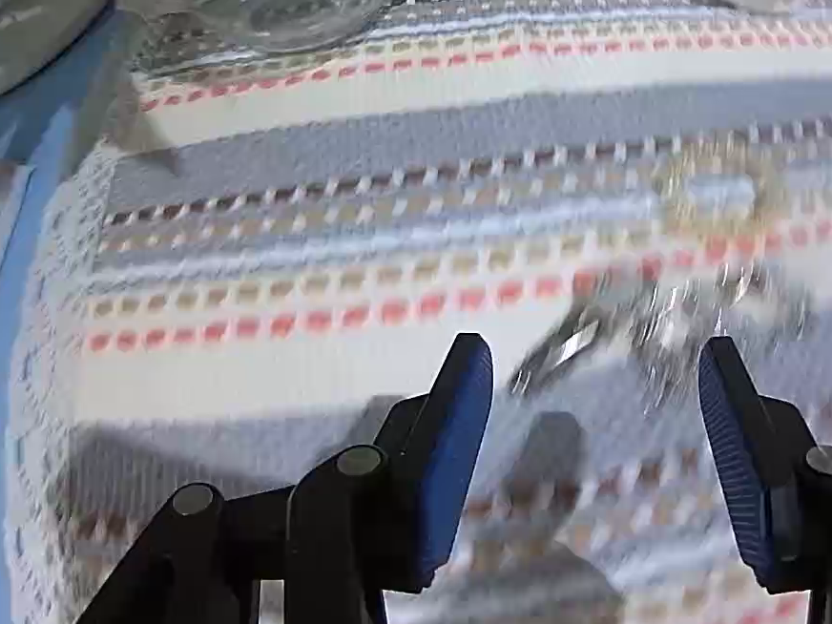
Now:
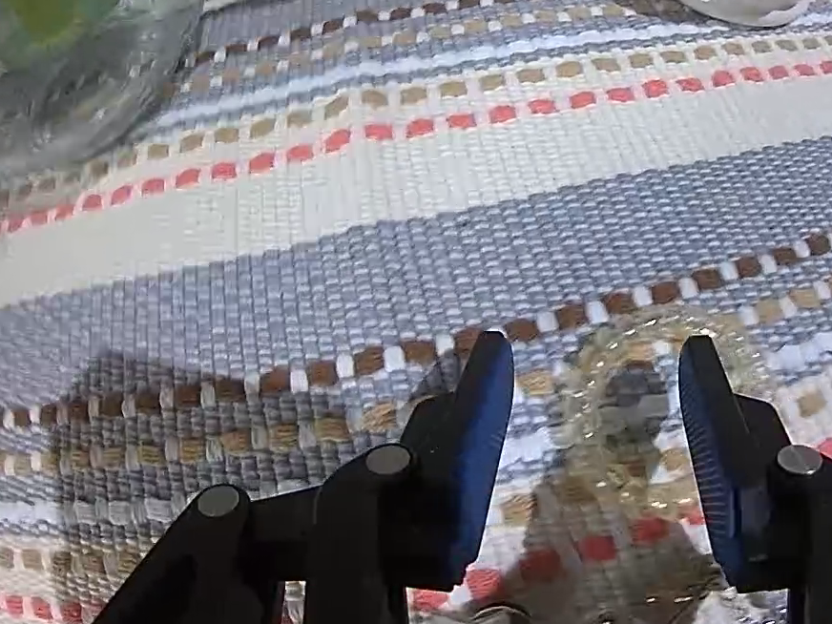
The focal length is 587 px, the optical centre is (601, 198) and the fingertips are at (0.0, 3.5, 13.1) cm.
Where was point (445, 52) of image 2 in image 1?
[571, 12]
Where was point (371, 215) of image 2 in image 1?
[539, 90]
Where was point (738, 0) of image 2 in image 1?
out of view
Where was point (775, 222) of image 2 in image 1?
[783, 113]
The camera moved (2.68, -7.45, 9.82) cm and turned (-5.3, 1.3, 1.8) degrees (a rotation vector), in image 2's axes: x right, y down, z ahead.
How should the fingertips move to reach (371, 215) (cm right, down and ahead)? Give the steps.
Same point in image 1: (539, 90)
Lens distortion: small
Corrected for the turn = (539, 90) rotated by (5.3, -1.3, -1.8) degrees = (520, 35)
Parallax in y = 35 - 215 = -180 px
Pixels from centre = 35 - 198 = -163 px
Depth = (focal length * move down - pixels from centre * move ahead) / parallax = (587 * (-7.45) - (-163) * 9.82) / (-180) = (-4373.15 - (-1600.66)) / (-180) = -2772.49 / (-180) = 15.4 cm
Right of the camera ~ -6.4 cm
Down from the camera ~ 0.5 cm
Offset = (right, down, depth) - fingertips = (-6.4, 0.5, 15.4) - (0.0, 3.5, 13.1) = (-6.4, -3.0, 2.3) cm
Between the fingers? no
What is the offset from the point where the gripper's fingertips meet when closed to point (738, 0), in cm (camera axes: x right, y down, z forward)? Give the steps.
Same point in image 1: out of view, so can't triangulate
Depth by eye ~ 20.5 cm
Right of the camera ~ 5.1 cm
Down from the camera ~ -7.3 cm
Offset = (right, down, depth) - fingertips = (5.1, -7.3, 20.5) - (0.0, 3.5, 13.1) = (5.1, -10.8, 7.4) cm
Between the fingers? no
